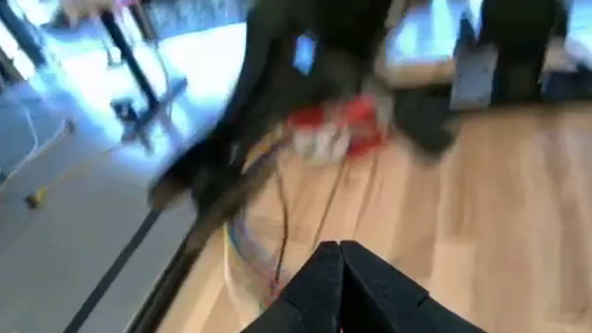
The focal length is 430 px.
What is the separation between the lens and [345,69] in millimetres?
222

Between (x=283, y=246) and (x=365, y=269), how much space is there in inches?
16.02

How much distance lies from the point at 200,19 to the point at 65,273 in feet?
8.298

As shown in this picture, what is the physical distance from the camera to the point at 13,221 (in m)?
2.448

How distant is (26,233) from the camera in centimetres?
230.1

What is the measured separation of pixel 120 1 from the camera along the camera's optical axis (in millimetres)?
2105

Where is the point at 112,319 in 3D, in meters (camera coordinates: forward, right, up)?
(1.618, -0.718, -0.597)

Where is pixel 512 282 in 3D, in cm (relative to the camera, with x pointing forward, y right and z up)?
(36.9, 19.2, -10.3)

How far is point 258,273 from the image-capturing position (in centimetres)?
45.4

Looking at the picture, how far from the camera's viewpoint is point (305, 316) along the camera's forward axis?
65mm

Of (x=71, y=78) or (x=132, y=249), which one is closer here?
(x=132, y=249)

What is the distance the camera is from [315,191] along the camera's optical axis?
1.790ft

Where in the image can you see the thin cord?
(286,228)

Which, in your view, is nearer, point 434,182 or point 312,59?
point 312,59

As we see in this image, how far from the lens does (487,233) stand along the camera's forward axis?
418 millimetres

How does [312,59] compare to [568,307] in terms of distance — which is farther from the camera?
[568,307]

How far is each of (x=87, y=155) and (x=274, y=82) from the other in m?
2.956

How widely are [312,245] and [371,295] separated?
1.332 ft
